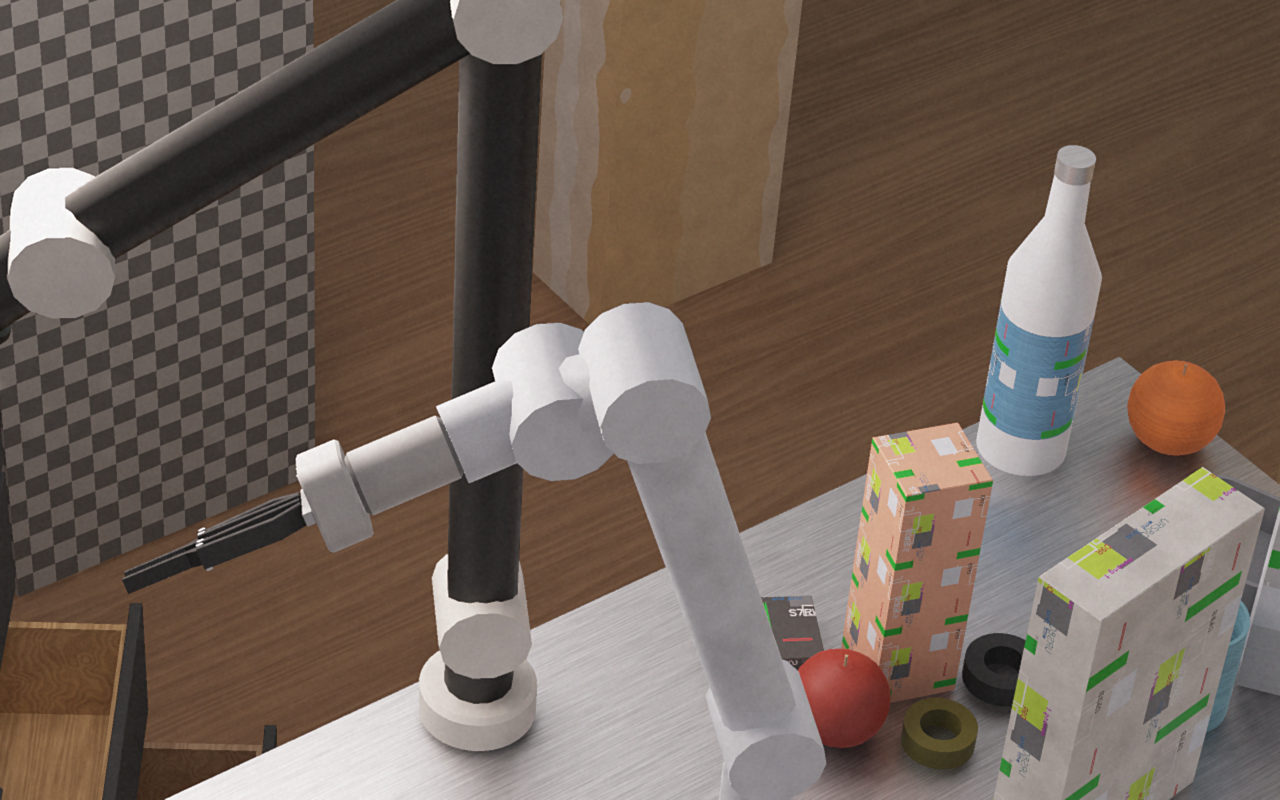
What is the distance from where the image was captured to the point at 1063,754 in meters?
2.159

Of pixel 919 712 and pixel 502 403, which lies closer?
pixel 502 403

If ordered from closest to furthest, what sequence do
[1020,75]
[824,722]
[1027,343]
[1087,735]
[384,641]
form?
1. [1087,735]
2. [824,722]
3. [1027,343]
4. [384,641]
5. [1020,75]

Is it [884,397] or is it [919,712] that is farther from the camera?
[884,397]

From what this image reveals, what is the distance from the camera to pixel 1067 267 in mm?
2471

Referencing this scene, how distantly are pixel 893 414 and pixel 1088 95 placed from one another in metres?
0.822

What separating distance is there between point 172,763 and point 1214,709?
119.4 cm

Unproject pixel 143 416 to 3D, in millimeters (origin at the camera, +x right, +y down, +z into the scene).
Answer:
(-580, 19, 3643)

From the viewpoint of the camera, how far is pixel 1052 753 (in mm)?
2167

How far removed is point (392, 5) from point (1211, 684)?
79.8 cm

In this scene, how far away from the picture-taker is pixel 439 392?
4.025 meters

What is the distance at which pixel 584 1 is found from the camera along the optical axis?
12.680 ft

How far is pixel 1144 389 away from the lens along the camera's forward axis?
2.599 metres

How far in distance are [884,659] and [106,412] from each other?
58.85 inches

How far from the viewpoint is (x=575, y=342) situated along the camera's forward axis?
195.6 cm

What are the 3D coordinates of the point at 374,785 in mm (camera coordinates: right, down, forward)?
(-195, 283, 2291)

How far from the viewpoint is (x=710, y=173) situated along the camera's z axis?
13.387 ft
